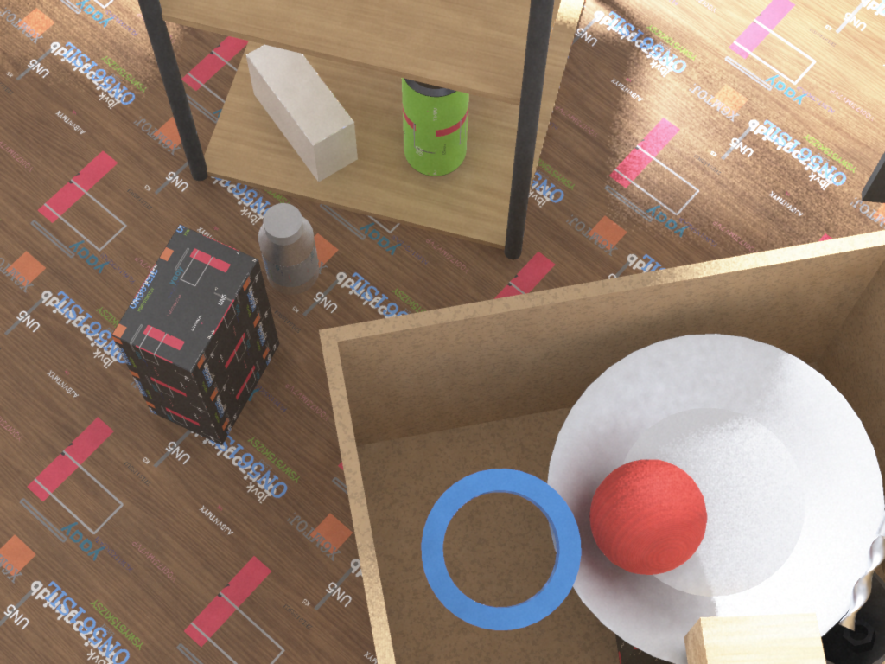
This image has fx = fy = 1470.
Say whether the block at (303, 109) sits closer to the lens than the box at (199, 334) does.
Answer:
No
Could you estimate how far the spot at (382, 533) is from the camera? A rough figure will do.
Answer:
It's 44in away.
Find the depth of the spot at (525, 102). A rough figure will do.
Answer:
It's roughly 39in from the lens.
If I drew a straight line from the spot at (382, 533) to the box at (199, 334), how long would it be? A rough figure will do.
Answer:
Approximately 9in.
